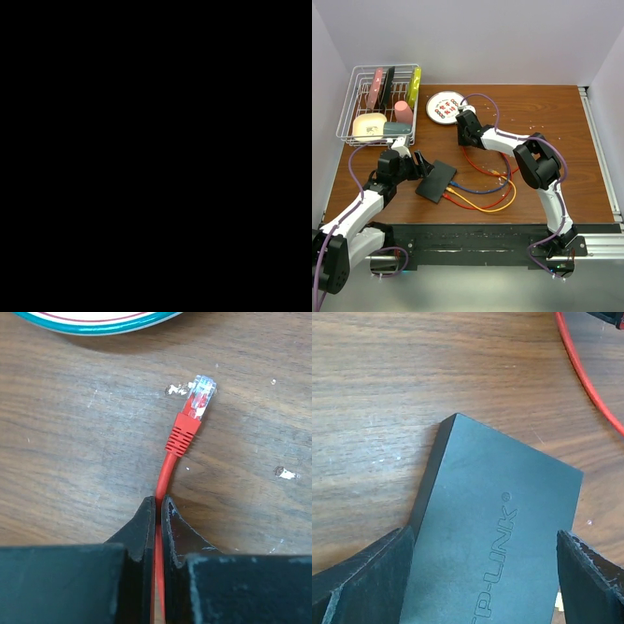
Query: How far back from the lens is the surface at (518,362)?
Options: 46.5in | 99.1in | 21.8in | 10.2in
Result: 10.2in
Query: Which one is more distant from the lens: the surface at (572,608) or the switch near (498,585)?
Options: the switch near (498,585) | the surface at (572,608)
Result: the switch near (498,585)
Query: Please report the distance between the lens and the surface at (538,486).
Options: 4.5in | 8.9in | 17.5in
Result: 8.9in
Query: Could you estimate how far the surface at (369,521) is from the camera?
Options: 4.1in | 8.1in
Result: 8.1in
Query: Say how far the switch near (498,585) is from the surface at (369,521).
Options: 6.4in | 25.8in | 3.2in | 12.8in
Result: 3.2in
